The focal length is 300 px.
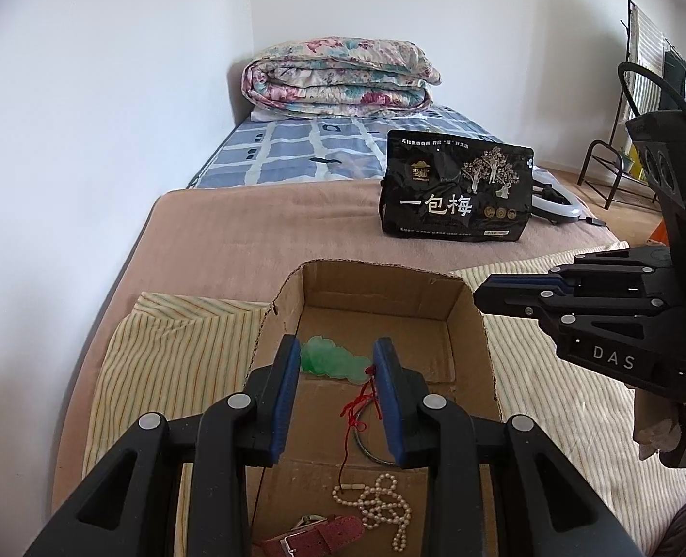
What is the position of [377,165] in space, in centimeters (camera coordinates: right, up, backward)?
(7.8, 25.2, -63.2)

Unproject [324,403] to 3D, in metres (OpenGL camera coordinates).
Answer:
(-0.015, -0.106, -0.237)

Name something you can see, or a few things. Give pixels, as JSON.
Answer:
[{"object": "green jade pendant", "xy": [330, 362]}]

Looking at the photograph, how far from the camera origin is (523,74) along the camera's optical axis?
1250 millimetres

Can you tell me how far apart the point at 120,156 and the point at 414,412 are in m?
0.493

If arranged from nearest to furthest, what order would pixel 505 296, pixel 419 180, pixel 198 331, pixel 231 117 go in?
pixel 505 296, pixel 198 331, pixel 419 180, pixel 231 117

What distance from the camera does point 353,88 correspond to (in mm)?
940

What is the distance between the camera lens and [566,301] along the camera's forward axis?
113mm

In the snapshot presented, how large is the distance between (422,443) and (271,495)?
17.7cm

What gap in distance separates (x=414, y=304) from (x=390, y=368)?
209mm

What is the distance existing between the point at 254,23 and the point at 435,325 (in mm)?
1570

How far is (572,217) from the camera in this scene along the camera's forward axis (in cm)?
46.2

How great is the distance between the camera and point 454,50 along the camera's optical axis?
1.186m

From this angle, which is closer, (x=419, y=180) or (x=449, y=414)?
(x=449, y=414)

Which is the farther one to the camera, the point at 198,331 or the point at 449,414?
the point at 198,331

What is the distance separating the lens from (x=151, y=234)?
40.2 centimetres

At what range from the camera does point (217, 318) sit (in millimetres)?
296

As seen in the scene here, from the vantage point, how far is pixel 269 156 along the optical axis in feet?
2.285
